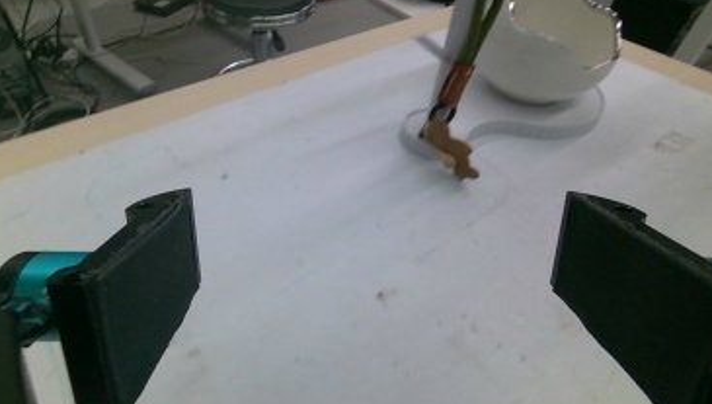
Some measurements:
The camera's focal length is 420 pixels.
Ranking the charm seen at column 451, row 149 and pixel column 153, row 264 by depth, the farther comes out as the charm seen at column 451, row 149.
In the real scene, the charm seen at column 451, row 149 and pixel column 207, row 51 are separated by 171.2 centimeters, point to point.
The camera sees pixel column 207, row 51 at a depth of 177.1 centimeters.
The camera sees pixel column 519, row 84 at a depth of 39.5 centimeters.
